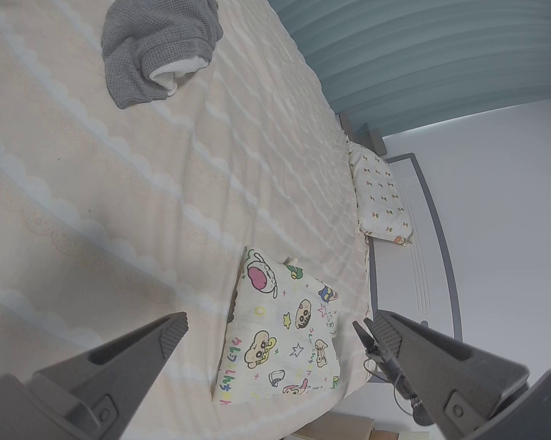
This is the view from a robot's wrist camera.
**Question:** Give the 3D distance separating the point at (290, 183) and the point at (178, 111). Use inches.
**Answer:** About 10.2 in

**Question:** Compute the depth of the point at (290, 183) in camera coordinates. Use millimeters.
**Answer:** About 411 mm

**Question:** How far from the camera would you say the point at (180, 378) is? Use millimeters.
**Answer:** About 148 mm

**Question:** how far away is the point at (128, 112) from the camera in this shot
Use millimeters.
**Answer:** About 160 mm

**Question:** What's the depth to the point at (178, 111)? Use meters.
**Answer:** About 0.207 m

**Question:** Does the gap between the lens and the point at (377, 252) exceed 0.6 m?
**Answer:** Yes

